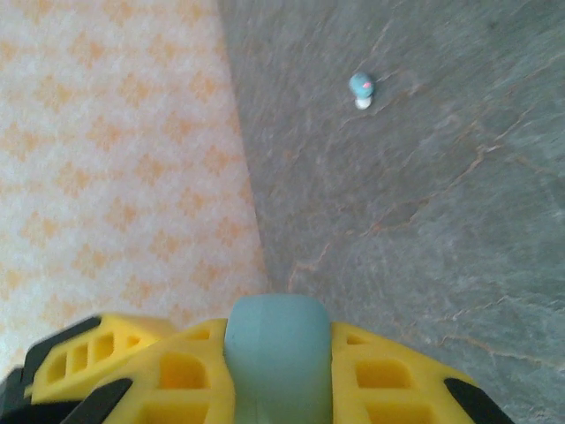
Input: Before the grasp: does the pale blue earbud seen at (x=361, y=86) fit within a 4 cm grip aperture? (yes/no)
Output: Yes.
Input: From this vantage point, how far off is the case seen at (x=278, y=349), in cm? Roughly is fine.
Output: Approximately 7 cm.
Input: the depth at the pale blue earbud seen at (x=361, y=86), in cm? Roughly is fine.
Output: It's 27 cm away.
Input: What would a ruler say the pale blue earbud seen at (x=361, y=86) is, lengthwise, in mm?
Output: Best guess, 28 mm.
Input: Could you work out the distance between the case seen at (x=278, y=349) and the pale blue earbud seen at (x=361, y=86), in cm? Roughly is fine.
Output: I get 25 cm.
